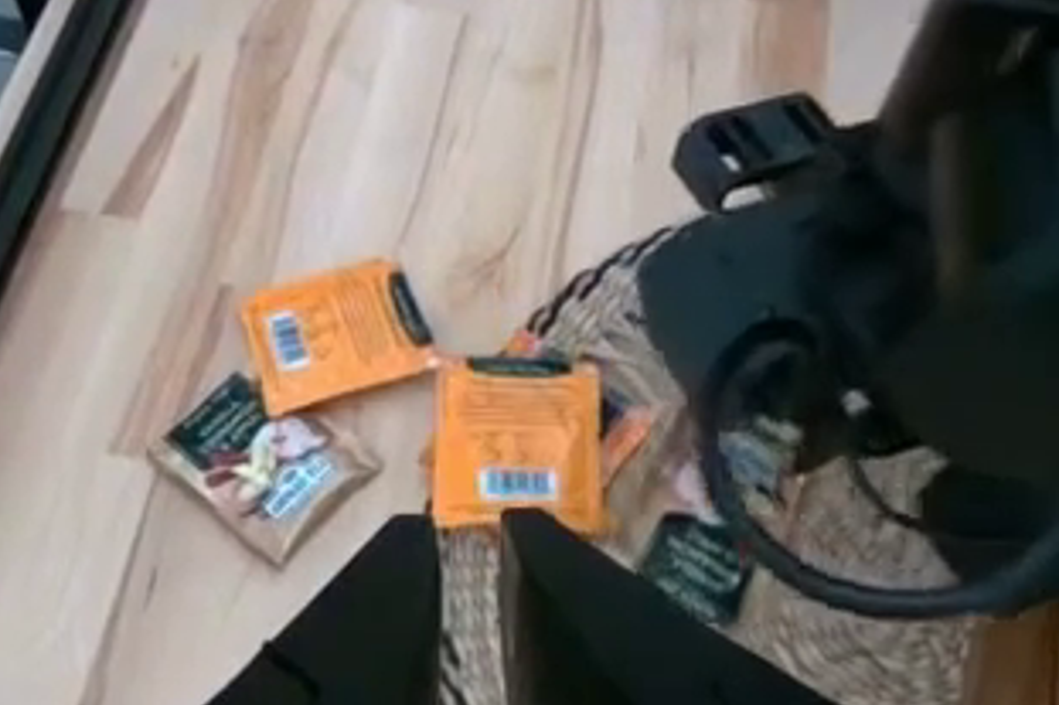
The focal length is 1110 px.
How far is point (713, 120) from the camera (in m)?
0.366
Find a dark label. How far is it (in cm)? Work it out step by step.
Position in the image: (223, 420)
Opposite edges: (189, 458), (257, 396)
Span in the image = √((257 − 189)² + (458 − 396)²) = 92 px
Actual span ≈ 3.8 cm
Distance from the camera = focal length × actual span / span in the image = 1110 × 3.8 / 92 = 45.8 cm
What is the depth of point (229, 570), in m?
0.433
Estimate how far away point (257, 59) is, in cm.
56.1
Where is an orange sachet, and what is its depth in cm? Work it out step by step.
Position in the image: (338, 335)
Opposite edges: (254, 357), (417, 309)
Span in the image = √((417 − 254)² + (357 − 309)²) = 170 px
Actual span ≈ 7.4 cm
Distance from the camera = focal length × actual span / span in the image = 1110 × 7.4 / 170 = 48.3 cm
